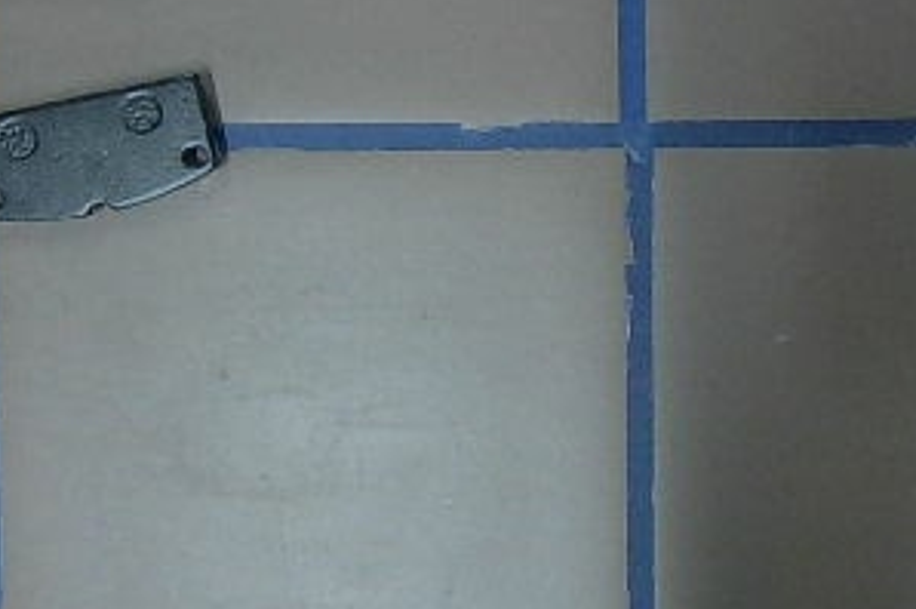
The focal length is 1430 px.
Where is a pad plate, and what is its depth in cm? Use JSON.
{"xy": [93, 158], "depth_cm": 50.6}
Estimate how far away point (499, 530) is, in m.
0.526
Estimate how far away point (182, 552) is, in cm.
52.6
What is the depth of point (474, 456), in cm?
52.4
